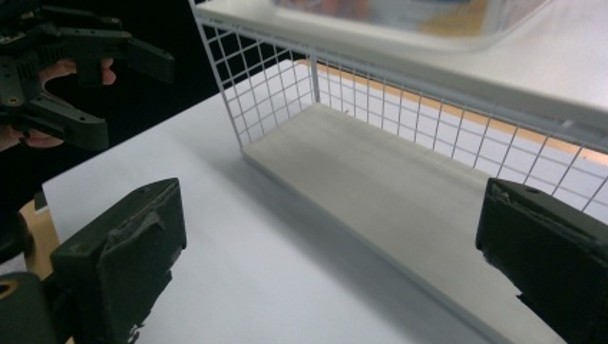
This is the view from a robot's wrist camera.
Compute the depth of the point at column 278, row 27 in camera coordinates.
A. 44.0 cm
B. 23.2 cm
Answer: B
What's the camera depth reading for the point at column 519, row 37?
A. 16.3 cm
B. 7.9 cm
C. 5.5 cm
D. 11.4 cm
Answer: A
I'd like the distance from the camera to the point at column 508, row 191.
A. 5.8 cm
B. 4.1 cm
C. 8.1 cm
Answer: C
